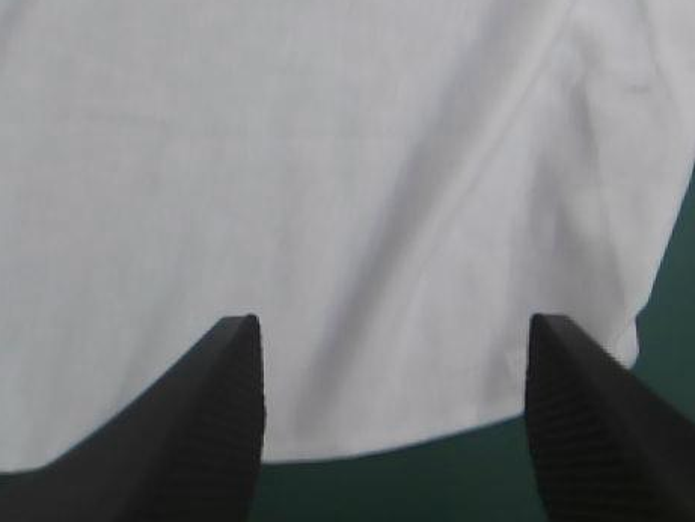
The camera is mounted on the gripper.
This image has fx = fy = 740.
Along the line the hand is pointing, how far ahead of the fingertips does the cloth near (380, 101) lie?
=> 18.9 cm
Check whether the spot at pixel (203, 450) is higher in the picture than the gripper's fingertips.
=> no
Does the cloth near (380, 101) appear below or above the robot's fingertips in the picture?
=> above
